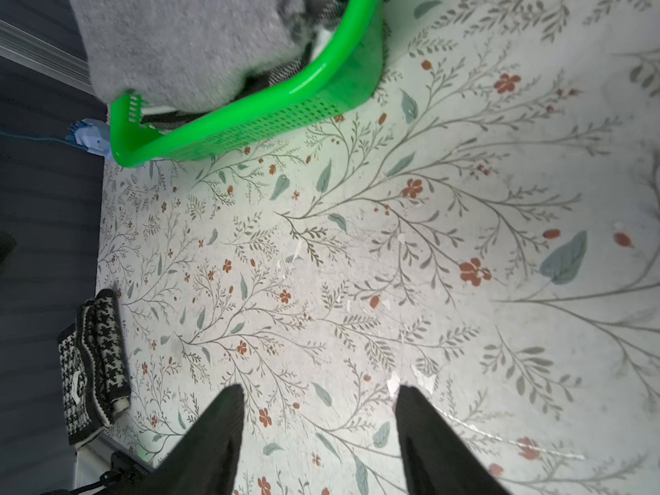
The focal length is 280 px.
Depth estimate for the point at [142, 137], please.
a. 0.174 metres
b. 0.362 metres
b. 0.362 metres
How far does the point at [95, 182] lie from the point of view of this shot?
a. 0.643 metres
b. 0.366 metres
a. 0.643 metres
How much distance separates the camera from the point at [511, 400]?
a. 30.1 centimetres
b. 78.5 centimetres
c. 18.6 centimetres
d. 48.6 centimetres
c. 18.6 centimetres
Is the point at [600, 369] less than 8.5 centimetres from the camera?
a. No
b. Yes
a. No
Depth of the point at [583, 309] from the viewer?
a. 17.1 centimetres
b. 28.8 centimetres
a. 17.1 centimetres
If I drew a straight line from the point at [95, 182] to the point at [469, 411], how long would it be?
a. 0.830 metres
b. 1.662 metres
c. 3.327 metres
a. 0.830 metres
